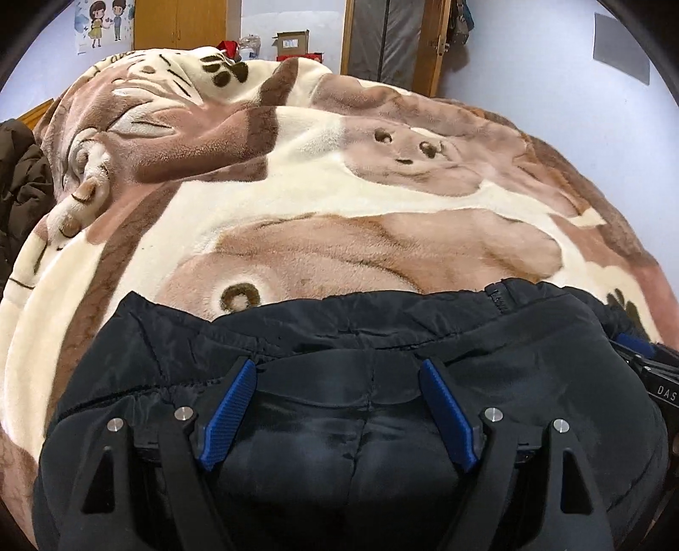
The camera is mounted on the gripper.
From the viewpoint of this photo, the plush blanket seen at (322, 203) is 0.265 meters away.
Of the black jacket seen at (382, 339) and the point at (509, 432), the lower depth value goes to the point at (509, 432).
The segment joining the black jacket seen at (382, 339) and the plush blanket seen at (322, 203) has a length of 0.177 meters.
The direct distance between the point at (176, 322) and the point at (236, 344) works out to 0.045 meters.
